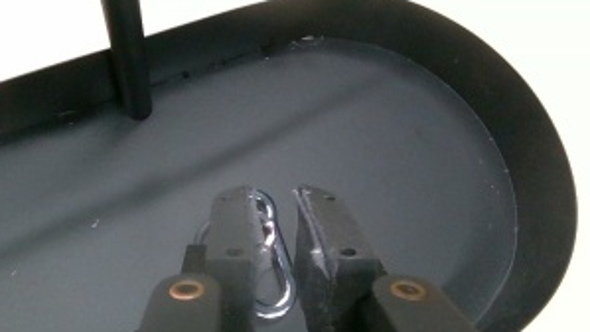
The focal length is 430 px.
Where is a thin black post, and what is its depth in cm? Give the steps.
Position in the image: (123, 38)
Edge pixels: (110, 40), (143, 34)
Apparent size = sqrt((143 - 110)**2 + (40 - 34)**2) = 34 px
Real size ~ 1.1 cm
Distance from the camera = focal length * real size / apparent size = 430 * 1.1 / 34 = 13.9 cm
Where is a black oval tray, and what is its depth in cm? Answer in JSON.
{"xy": [525, 157], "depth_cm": 18.7}
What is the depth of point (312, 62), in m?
0.206
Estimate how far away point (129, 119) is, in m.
0.182
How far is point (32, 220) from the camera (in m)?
0.161
